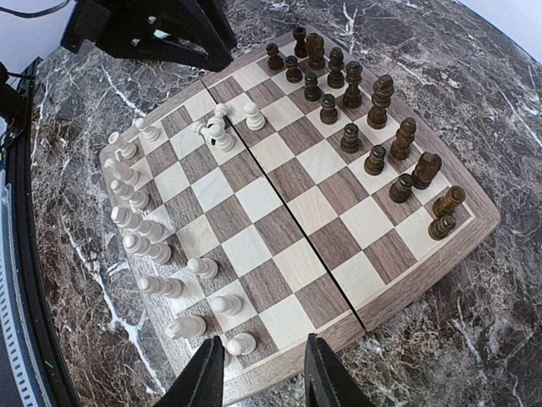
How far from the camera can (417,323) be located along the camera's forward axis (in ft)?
0.63

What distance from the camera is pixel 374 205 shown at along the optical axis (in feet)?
0.68

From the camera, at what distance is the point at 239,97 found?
10.64 inches

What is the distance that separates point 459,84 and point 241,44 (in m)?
0.27

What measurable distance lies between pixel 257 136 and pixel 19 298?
374 millimetres

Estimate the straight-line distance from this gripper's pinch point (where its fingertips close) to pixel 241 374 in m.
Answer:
0.12

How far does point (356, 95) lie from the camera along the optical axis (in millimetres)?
227

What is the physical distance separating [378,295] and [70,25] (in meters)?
0.26

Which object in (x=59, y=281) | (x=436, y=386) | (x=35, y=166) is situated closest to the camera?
(x=436, y=386)

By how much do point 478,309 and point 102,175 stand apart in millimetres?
410

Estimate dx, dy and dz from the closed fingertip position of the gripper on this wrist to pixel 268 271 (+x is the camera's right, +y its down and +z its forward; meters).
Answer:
(0.004, -0.003, 0.114)

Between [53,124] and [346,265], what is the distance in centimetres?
48.1

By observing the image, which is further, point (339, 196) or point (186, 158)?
point (186, 158)

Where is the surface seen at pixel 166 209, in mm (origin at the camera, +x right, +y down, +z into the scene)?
(-85, 5, 245)

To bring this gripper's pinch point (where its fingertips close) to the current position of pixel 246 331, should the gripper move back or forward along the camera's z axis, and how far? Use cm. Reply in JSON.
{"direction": "forward", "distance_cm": 10.2}

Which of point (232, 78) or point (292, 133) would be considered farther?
point (232, 78)

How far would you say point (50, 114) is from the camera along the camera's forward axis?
400mm

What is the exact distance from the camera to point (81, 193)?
311 mm

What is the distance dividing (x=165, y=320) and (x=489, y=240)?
28.0 cm

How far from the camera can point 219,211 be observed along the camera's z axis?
9.14 inches

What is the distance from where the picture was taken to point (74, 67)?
0.44 m

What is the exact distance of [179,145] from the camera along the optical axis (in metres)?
0.27

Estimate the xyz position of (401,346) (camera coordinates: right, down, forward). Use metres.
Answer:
(0.107, 0.110, 0.189)

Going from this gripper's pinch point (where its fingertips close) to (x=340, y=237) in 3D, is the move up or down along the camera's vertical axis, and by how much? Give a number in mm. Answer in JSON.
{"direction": "up", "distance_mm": 28}

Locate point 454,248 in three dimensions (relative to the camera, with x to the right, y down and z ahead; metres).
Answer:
(0.141, 0.033, 0.182)

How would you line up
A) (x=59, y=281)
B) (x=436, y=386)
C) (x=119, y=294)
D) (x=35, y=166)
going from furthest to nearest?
(x=35, y=166) → (x=59, y=281) → (x=119, y=294) → (x=436, y=386)

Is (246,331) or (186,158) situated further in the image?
(186,158)
